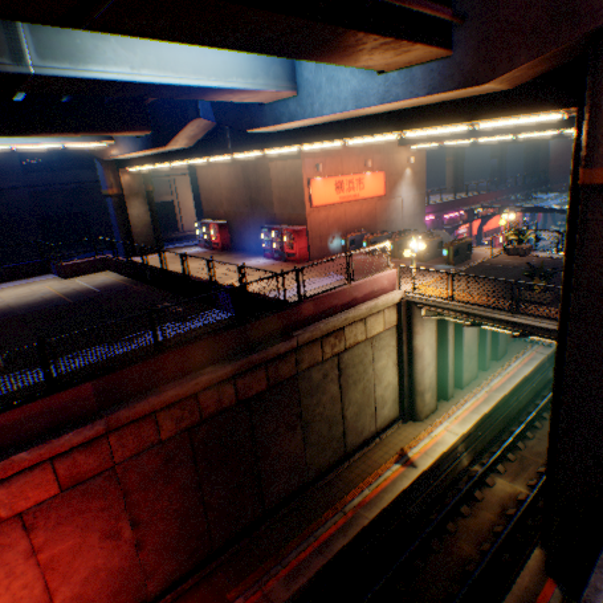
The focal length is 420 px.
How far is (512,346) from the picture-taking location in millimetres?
25513

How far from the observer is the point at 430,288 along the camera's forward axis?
58.6 feet

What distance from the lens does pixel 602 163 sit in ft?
26.7

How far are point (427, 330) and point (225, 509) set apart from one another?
34.8 feet

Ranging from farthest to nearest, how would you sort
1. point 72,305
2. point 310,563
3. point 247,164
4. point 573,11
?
point 247,164, point 72,305, point 310,563, point 573,11

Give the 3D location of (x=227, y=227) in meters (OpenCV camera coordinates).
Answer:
(-5.27, -5.42, 31.19)

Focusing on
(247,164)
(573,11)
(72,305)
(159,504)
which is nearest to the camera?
(573,11)

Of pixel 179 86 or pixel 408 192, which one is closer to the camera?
pixel 179 86

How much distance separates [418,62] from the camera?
1022 centimetres

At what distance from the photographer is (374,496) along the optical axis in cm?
1546

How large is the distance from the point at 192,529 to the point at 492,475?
11991 mm

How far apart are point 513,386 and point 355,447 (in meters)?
9.62

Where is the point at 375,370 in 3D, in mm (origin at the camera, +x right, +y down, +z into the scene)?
(3188, 2895, 17759)

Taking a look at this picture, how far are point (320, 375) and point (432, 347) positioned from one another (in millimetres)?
6271

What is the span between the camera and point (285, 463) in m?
15.2

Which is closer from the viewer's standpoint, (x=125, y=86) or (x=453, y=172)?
(x=125, y=86)

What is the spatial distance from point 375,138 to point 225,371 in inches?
351

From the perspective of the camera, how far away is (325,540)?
1396 centimetres

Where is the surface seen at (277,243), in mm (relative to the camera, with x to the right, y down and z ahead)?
(-1382, -3632, 26378)

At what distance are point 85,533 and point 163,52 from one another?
12047 millimetres

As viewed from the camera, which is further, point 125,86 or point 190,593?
point 190,593

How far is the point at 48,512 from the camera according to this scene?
10340 millimetres

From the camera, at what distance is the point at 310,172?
24.1m
